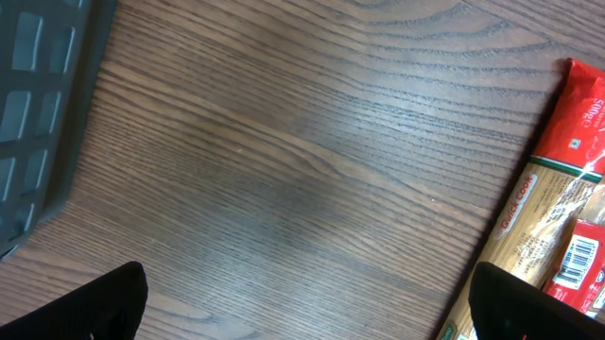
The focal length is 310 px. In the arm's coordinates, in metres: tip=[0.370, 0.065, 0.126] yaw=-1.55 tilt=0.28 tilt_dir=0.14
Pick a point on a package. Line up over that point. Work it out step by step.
Package: at (563, 171)
Going straight down, the gripper lands at: (308, 185)
Error right in the picture ≈ 0.164 m
Error up in the picture ≈ 0.017 m
Picture right, in the arm's axes = (cos(yaw), sin(yaw)) = (cos(-1.55), sin(-1.55)) = (0.021, -1.000)
Picture up, in the arm's axes = (-sin(yaw), cos(yaw)) = (1.000, 0.021)
Move = error right × picture right + error up × picture up = 0.164 × (0.021, -1.000) + 0.017 × (1.000, 0.021) = (0.020, -0.164) m
New position = tip + move = (0.370, 0.065) + (0.020, -0.164) = (0.390, -0.099) m
Distance to move = √(0.020² + (-0.164)²) = 0.165 m
Lined up before moving (within 0.02 m)? 0.165 ≥ 0.02, so no
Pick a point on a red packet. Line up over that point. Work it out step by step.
Red packet: at (574, 284)
Going straight down, the gripper lands at: (308, 185)
Error right in the picture ≈ 0.166 m
Error up in the picture ≈ -0.051 m
Picture right, in the arm's axes = (cos(yaw), sin(yaw)) = (cos(-1.55), sin(-1.55)) = (0.021, -1.000)
Picture up, in the arm's axes = (-sin(yaw), cos(yaw)) = (1.000, 0.021)
Move = error right × picture right + error up × picture up = 0.166 × (0.021, -1.000) + (-0.051) × (1.000, 0.021) = (-0.048, -0.167) m
New position = tip + move = (0.370, 0.065) + (-0.048, -0.167) = (0.322, -0.102) m
Distance to move = √((-0.048)² + (-0.167)²) = 0.174 m
Lined up before moving (within 0.02 m)? 0.174 ≥ 0.02, so no
